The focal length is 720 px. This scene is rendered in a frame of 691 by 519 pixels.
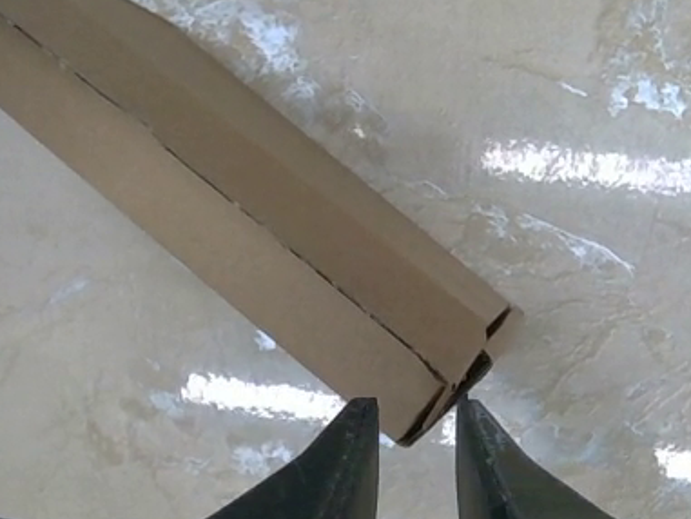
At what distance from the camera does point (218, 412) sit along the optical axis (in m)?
0.329

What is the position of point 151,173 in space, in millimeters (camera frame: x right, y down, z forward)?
(-47, -21, 184)

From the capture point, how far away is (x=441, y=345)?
0.156 m

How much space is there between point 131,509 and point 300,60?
0.221 metres

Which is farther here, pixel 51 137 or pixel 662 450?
pixel 662 450

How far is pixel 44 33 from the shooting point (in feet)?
0.598

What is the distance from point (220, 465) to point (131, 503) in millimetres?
51

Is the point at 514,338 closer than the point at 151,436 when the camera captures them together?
Yes

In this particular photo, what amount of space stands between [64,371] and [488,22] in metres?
0.250

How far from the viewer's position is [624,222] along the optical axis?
0.280 metres

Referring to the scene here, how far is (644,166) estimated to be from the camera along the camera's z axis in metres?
0.279

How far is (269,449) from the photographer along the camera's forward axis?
1.057ft

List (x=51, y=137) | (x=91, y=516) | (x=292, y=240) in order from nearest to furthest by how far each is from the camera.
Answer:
(x=292, y=240), (x=51, y=137), (x=91, y=516)

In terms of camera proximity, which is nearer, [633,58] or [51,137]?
[51,137]

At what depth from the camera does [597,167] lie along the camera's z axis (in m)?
0.284

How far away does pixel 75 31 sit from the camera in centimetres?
18.6

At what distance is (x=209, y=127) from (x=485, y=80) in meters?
0.154

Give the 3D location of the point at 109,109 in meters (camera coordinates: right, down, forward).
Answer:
(-0.057, -0.036, 0.185)

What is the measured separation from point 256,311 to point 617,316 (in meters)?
0.166

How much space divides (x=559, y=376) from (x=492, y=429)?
18.0 cm

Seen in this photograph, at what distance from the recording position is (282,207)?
0.171 metres

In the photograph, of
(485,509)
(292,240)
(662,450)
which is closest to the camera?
(485,509)

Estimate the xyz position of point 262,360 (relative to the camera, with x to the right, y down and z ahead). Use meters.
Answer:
(-0.037, 0.046, 0.324)
